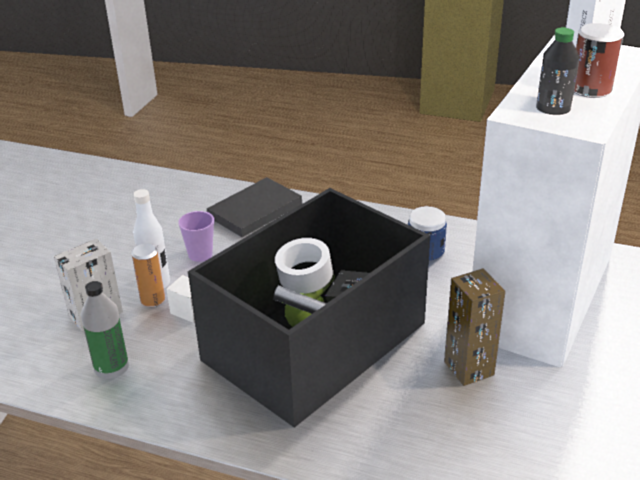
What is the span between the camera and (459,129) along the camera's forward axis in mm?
4380

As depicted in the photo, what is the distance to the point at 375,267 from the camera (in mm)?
1767

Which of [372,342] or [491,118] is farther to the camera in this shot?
[372,342]

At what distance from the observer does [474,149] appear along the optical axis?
4.21 meters

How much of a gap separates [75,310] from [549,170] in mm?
964

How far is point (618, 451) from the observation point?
1.47m

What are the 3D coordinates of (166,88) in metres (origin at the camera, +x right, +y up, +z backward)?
(-0.872, 0.860, -4.859)

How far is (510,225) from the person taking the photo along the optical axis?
1.52 metres

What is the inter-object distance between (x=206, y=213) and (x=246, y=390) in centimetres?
49.6

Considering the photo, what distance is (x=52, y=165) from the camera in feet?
7.58

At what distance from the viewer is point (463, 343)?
5.105 ft

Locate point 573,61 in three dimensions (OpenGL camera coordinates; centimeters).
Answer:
(41.0, 28.9, -138.5)

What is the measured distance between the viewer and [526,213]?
149.1 centimetres

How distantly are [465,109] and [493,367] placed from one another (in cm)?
299.2

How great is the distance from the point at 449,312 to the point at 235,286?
41.1 centimetres

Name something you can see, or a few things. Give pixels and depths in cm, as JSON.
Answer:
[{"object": "box", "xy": [254, 206], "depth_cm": 207.4}]

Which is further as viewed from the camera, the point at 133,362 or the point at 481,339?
the point at 133,362
